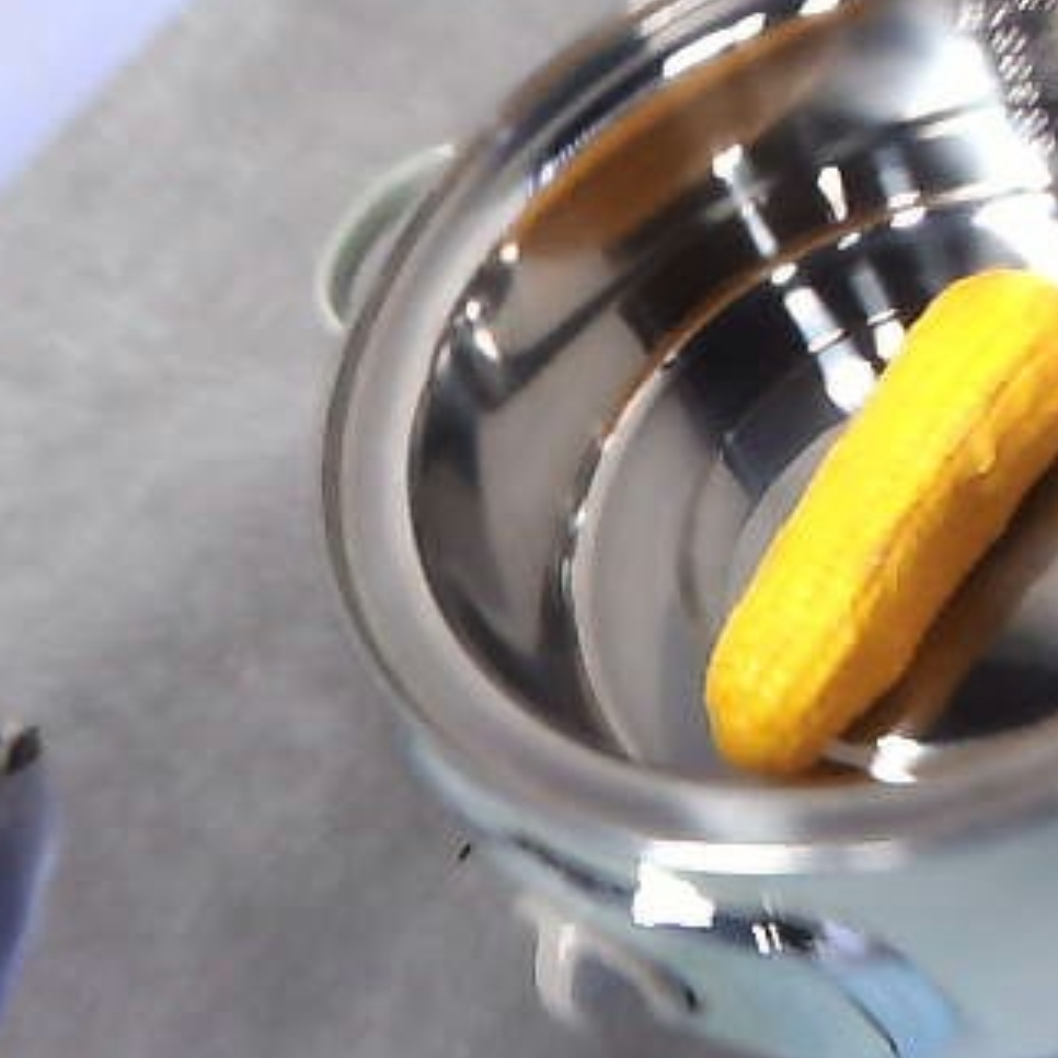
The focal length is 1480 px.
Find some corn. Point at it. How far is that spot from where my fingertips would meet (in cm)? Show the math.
Where the fingertips would meet: pixel (573, 767), depth ~ 13.4 cm
Corn: pixel (984, 395), depth ~ 32.7 cm
Ahead = object depth - fingertip depth = 32.7 - 13.4 = 19.3 cm
Right of the fingertips ~ 9.0 cm
Down from the fingertips ~ -4.5 cm
Straight-line distance = sqrt(ahead**2 + right**2 + down**2) = sqrt(19.3**2 + 9.0**2 + (-4.5)**2) = 21.8 cm
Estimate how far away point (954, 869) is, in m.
0.232
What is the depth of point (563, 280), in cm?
38.5
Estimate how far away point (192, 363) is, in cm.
61.3
